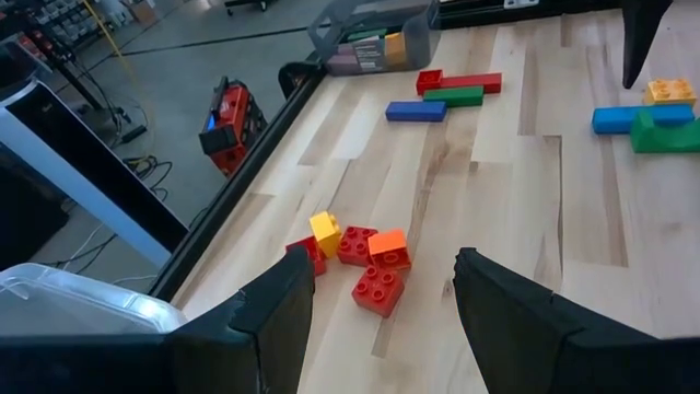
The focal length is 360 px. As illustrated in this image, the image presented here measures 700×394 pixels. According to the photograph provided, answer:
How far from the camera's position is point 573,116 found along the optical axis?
1.266 feet

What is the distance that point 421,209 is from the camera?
361 mm

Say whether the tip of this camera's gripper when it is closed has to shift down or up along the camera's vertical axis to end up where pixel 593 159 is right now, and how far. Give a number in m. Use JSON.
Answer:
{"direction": "up", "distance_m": 0.059}

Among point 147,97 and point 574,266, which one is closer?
point 574,266

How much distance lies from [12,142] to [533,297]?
3.914 feet

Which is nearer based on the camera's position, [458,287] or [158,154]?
[458,287]

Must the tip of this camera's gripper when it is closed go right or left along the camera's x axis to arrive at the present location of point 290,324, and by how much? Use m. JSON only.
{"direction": "left", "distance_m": 0.024}

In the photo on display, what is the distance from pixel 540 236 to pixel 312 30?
47.4cm

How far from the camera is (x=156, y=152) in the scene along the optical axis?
2.41 m

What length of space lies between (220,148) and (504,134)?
1387mm

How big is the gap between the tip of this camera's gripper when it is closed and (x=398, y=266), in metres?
0.21

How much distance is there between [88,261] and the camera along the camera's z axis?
5.998 feet

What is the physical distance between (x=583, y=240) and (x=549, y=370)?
10.90 inches

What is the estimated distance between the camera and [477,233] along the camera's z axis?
32.3 centimetres

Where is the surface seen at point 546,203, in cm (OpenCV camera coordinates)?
(17.7, 0.2, 32.4)

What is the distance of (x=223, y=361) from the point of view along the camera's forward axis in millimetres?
48

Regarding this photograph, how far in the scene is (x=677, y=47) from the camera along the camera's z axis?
410 mm

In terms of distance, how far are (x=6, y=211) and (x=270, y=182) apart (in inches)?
89.03

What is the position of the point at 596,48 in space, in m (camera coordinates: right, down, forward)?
(0.314, -0.196, 0.452)

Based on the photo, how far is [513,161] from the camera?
36.8 centimetres

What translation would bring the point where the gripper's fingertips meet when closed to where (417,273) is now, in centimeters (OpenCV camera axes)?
(4.7, 4.5, 20.5)

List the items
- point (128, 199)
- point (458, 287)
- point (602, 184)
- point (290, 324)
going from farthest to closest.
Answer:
1. point (128, 199)
2. point (602, 184)
3. point (458, 287)
4. point (290, 324)

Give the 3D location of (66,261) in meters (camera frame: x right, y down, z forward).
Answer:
(-1.551, 0.328, 1.893)

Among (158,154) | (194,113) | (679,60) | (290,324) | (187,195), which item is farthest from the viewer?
(194,113)

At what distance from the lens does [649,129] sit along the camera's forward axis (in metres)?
0.32

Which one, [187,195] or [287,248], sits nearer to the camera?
[287,248]

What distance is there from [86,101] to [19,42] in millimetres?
562
